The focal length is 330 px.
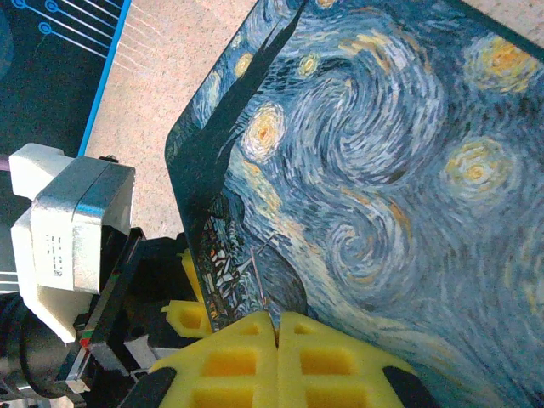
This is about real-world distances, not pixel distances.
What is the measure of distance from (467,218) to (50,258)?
0.438 feet

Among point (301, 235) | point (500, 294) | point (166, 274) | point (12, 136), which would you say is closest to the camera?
point (500, 294)

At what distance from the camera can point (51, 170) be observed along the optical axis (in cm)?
13.7

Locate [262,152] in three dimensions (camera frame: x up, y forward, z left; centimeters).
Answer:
(2.0, 12.2, 0.4)

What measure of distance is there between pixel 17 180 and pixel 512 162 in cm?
17.6

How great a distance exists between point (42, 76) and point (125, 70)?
7.13 inches

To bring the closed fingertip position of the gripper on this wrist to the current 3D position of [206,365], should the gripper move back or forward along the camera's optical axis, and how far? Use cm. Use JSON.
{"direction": "back", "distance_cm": 2.4}

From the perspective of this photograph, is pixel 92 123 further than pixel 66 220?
Yes

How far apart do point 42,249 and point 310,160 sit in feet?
0.328

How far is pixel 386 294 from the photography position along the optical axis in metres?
0.081

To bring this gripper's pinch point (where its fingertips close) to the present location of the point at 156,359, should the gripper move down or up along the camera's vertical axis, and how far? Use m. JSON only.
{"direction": "down", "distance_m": 0.030}

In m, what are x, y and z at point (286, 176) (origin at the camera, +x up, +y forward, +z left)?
(0.010, 0.112, -0.004)

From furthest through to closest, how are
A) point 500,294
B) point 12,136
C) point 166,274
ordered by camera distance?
point 12,136, point 166,274, point 500,294

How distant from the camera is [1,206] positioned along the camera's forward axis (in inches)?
22.30

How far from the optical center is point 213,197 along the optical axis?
140mm

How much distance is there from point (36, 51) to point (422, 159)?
676 mm

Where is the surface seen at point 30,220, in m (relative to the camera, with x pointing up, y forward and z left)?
(-0.005, 0.115, 0.085)

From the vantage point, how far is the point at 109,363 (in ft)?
0.457

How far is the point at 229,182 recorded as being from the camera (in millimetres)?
133

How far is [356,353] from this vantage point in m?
0.069

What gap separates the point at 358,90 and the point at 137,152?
1.174 feet

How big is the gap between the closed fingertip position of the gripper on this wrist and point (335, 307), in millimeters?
17

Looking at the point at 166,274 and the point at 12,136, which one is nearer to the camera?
the point at 166,274

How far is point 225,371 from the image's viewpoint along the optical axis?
0.074 m

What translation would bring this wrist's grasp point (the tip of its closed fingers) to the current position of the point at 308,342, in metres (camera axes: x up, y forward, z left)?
(0.005, -0.020, -0.006)

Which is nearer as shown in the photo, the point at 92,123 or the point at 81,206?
the point at 81,206

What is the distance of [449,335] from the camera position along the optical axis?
0.069 metres
